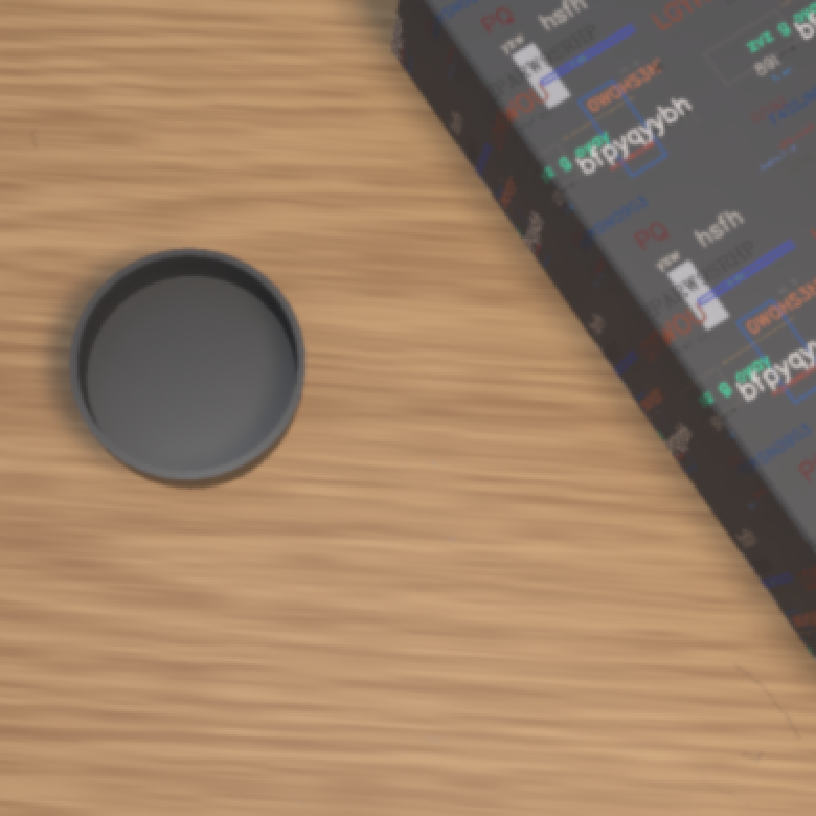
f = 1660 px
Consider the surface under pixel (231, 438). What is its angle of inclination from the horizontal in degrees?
0 deg
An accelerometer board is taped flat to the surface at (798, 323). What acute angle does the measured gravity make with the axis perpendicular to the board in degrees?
0 deg
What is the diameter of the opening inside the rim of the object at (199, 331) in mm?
46 mm
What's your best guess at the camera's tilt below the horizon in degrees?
78 deg
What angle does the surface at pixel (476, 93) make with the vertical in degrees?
1 deg
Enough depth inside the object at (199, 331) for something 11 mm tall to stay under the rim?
Yes
